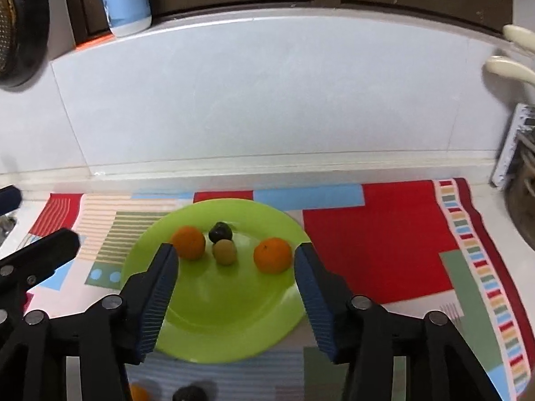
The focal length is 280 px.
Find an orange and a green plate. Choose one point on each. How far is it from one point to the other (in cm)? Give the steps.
Orange: pixel (273, 254), depth ≈ 27.4 cm
Green plate: pixel (225, 314), depth ≈ 25.5 cm
Gap across the image ≈ 7.7 cm
Depth gap = 27.4 - 25.5 = 1.9 cm
Distance = √(gap across the image² + depth gap²) = √(7.7² + 1.9²) = 7.9 cm
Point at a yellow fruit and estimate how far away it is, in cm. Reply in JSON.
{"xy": [223, 250], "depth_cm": 30.0}
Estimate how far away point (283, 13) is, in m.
0.283
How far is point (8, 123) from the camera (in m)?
0.375
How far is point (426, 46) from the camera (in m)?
0.261
